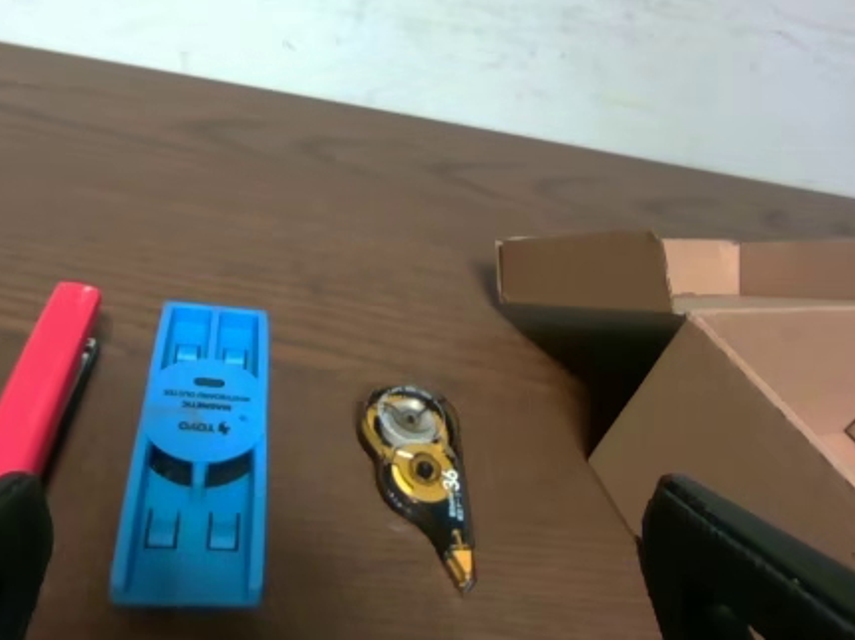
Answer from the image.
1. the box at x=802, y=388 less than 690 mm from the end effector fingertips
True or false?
true
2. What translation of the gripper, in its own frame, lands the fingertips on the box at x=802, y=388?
right: 236 mm, then down: 120 mm, then forward: 200 mm
